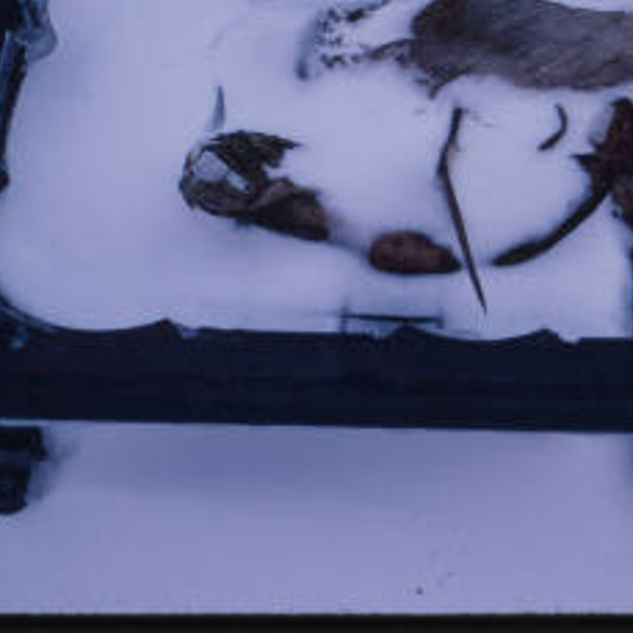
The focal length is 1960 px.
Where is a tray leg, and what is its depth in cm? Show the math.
Position in the image: (6, 463)
Opposite edges: (4, 427), (9, 512)
Apparent span = √((9 − 4)² + (512 − 427)²) = 85 px
Actual span ≈ 3.4 cm
Distance from the camera = focal length × actual span ÷ apparent span = 1960 × 3.4 ÷ 85 = 78.4 cm
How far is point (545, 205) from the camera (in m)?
0.779
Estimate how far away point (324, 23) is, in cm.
83.9
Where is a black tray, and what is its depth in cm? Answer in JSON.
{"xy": [410, 366], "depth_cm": 71.9}
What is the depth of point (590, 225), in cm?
77.6
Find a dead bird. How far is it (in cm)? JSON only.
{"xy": [595, 59], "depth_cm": 82.7}
